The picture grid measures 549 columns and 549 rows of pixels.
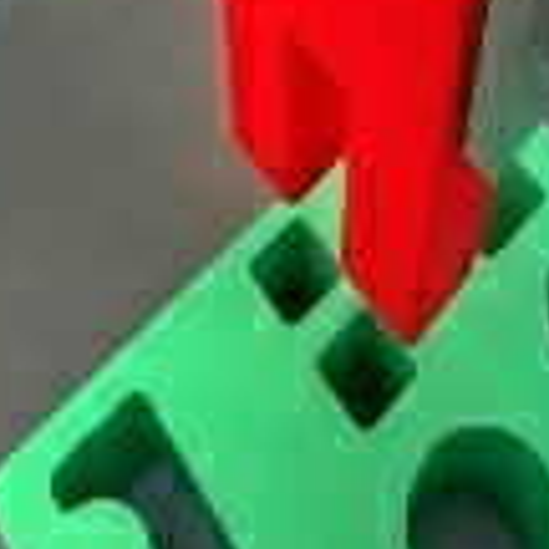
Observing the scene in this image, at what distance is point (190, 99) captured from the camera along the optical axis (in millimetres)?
396

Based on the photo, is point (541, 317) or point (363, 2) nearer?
point (363, 2)

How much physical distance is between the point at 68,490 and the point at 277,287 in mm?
95

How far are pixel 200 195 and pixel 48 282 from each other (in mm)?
74

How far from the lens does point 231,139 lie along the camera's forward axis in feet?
1.26

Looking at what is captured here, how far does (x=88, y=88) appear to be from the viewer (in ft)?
1.32

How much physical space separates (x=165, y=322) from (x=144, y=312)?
0.200ft

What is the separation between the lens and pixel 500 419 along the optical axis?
274mm

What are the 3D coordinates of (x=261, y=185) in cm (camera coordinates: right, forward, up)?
(-0.6, 37.5, 3.2)

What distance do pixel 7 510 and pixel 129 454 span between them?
5.0cm

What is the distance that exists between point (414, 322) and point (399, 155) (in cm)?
4.2

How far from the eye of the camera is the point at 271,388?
28.4 centimetres

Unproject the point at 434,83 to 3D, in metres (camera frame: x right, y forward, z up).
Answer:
(0.026, 0.125, 0.023)

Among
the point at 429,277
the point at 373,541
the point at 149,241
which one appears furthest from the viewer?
the point at 149,241

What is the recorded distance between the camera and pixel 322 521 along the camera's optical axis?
0.27 m

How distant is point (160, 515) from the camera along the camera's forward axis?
322mm

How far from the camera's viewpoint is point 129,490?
32.6 cm

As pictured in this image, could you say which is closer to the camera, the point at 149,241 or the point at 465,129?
the point at 465,129

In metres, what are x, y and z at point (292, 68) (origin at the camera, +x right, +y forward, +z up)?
(0.004, 0.164, 0.032)

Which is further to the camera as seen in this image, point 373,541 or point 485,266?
point 485,266

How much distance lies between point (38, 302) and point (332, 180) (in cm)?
14.0

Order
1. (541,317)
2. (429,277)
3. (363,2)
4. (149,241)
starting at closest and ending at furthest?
(363,2) → (429,277) → (541,317) → (149,241)

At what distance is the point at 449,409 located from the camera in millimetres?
277
